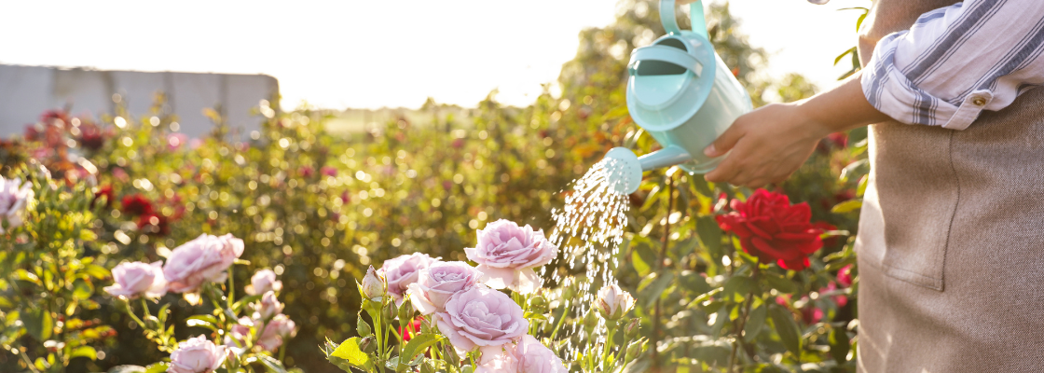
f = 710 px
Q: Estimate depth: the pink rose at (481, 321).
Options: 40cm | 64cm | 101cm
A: 64cm
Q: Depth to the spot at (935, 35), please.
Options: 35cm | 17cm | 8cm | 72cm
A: 72cm
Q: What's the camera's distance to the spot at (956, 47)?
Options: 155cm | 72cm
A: 72cm
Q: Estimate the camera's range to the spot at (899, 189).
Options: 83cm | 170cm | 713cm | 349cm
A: 83cm
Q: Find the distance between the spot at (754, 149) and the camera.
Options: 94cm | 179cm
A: 94cm
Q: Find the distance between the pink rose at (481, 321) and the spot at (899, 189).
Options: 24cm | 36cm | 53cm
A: 53cm
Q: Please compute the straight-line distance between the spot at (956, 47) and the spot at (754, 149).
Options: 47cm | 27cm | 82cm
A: 27cm
